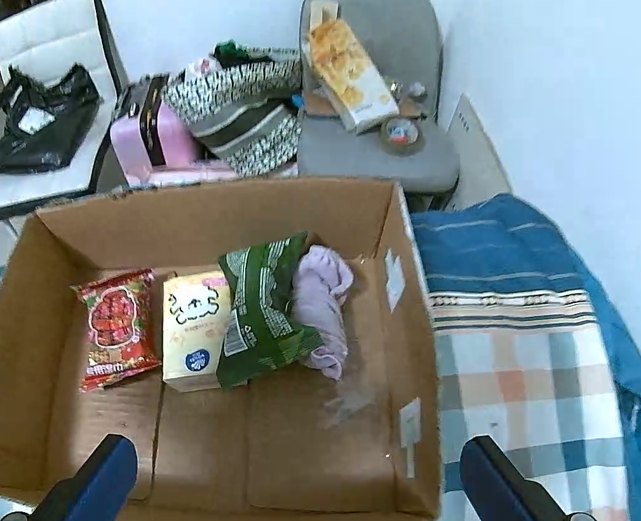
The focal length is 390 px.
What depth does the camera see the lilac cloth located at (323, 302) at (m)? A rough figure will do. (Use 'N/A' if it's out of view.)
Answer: 0.32
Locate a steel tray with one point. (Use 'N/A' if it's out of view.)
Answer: N/A
